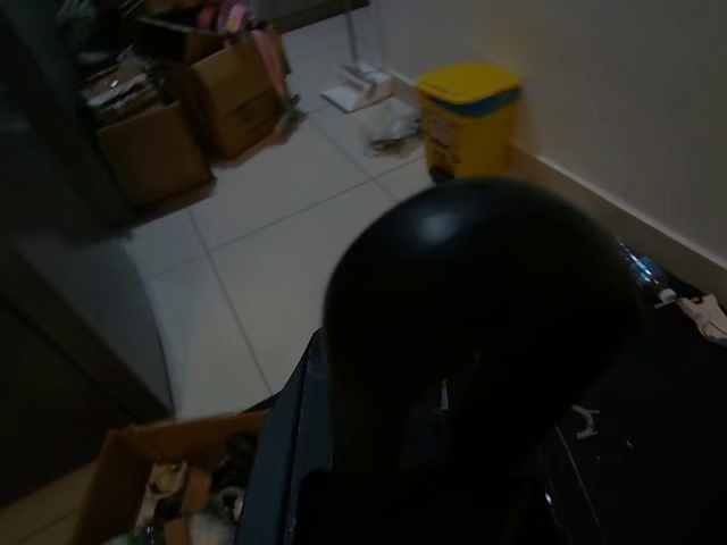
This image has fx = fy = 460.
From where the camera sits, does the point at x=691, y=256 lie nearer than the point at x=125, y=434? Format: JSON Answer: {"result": false}
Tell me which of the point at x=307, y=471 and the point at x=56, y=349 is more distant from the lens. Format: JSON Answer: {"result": "point at x=56, y=349"}
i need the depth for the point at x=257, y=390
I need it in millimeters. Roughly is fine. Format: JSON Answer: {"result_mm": 997}
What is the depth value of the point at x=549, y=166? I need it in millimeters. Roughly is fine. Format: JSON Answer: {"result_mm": 1269}
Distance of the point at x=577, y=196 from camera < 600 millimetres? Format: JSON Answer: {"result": false}
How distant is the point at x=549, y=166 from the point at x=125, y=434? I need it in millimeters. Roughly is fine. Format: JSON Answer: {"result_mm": 1181}
